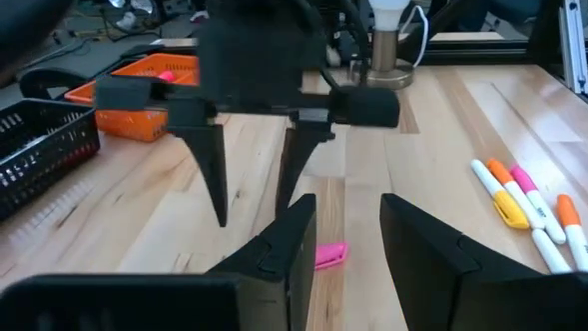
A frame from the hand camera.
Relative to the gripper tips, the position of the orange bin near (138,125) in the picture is higher.
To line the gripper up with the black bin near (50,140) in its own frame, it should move 10.8 in to the left and 1.5 in down.
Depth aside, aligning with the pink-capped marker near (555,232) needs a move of 6.7 in to the right and 3.4 in down.
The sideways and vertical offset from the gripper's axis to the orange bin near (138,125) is 8.9 in to the left and 1.6 in down.
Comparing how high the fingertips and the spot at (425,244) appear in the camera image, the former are higher.
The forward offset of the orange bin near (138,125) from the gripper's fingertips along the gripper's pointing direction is 10.5 in.
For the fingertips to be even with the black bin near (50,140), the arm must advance 7.8 in.
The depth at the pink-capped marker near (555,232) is 9.7 in.
